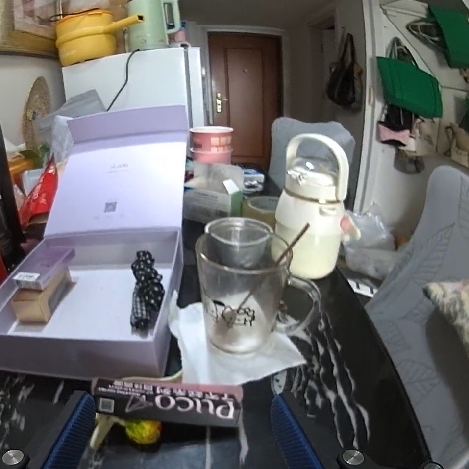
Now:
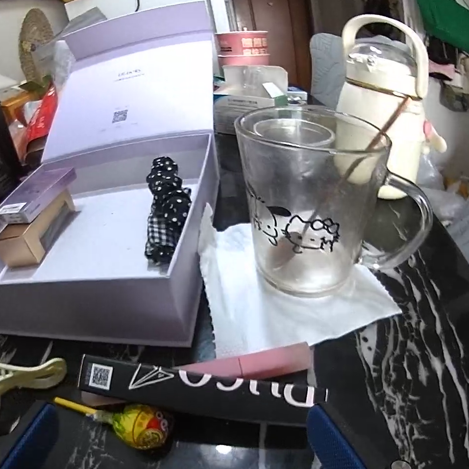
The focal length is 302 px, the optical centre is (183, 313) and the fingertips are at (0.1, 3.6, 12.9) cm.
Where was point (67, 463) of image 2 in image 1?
[81, 457]
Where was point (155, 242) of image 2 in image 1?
[138, 316]
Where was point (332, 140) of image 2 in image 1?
[268, 238]
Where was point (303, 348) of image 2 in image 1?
[233, 386]
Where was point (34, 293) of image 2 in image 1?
[47, 345]
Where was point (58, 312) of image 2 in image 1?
[66, 360]
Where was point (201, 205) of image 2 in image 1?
[171, 292]
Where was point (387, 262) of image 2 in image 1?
[297, 330]
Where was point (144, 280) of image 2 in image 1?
[130, 342]
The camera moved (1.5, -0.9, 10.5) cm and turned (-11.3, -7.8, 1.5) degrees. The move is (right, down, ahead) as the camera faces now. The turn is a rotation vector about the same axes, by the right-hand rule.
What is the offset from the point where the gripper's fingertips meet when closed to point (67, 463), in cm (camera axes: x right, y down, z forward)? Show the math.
Match in image 1: (81, 457)
Lens distortion: noticeable, but triangulation still works here
With the camera's turn undone = (81, 457) rotated by (11.3, 7.8, -1.5) degrees = (133, 388)
Parallax in y = 388 - 463 = -75 px
Pixels from centre = 388 - 313 = 75 px
Depth = (focal length × move down - pixels from centre × move ahead) / parallax = (302 × (-0.9) - 75 × 10.5) / (-75) = (-271.8 - 787.5) / (-75) = -1059.3 / (-75) = 14.1 cm
Right of the camera ≈ -6.3 cm
Down from the camera ≈ 8.1 cm
Offset = (right, down, depth) - fingertips = (-6.3, 8.1, 14.1) - (0.1, 3.6, 12.9) = (-6.4, 4.5, 1.2) cm
Would the fingertips close on that exact spot? no
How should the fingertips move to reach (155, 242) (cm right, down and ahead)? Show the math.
Match in image 1: (138, 316)
Lens distortion: small
With the camera's turn undone = (138, 316) rotated by (11.3, 7.8, -1.5) degrees = (178, 257)
Parallax in x = 178 - 155 = 23 px
Pixels from centre = 178 - 183 = -5 px
Depth = (focal length × move right - pixels from centre × move ahead) / parallax = (302 × 1.5 - (-5) × 10.5) / 23 = (453 - (-52.5)) / 23 = 505.5 / 23 = 22.0 cm
Right of the camera = (x - centre x) × depth / focal length = (155 - 183) × 22.0 / 302 = -2.0 cm
Down from the camera = (y - centre y) × depth / focal length = (242 - 313) × 22.0 / 302 = -5.2 cm
Offset = (right, down, depth) - fingertips = (-2.0, -5.2, 22.0) - (0.1, 3.6, 12.9) = (-2.1, -8.8, 9.1) cm
Would the fingertips close on that exact spot? no
